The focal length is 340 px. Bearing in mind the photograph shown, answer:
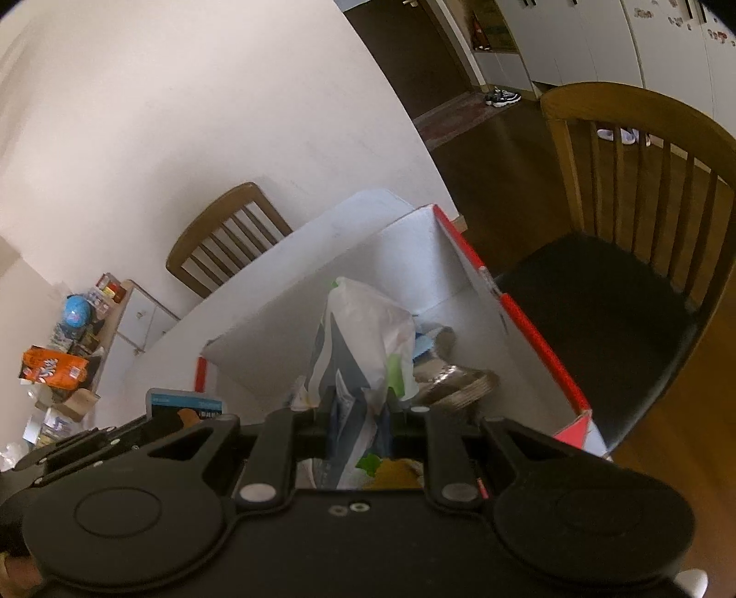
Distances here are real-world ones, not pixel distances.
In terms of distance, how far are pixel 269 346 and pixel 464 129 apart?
238.1 cm

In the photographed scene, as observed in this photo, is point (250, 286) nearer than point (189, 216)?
Yes

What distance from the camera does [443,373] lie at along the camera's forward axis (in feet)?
0.825

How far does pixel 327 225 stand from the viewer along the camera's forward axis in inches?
22.95

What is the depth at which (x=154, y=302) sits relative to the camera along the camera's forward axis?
130.5cm

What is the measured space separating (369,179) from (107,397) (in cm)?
117.5

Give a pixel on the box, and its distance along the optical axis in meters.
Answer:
(465, 295), 0.334 meters

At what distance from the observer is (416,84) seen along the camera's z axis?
2.330 meters

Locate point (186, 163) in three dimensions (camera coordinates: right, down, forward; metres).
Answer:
(-0.623, -0.540, 1.024)

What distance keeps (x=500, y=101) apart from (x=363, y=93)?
167.4 cm

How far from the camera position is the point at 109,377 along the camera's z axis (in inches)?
34.61

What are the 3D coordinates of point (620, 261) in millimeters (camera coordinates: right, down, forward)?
(538, -111, 555)

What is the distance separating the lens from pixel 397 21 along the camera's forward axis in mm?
1963

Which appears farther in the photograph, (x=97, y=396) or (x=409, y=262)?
(x=97, y=396)

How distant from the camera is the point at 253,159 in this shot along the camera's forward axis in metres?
1.091

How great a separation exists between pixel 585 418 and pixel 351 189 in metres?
1.261

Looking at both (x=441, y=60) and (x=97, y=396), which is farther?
(x=441, y=60)

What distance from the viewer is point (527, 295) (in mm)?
647
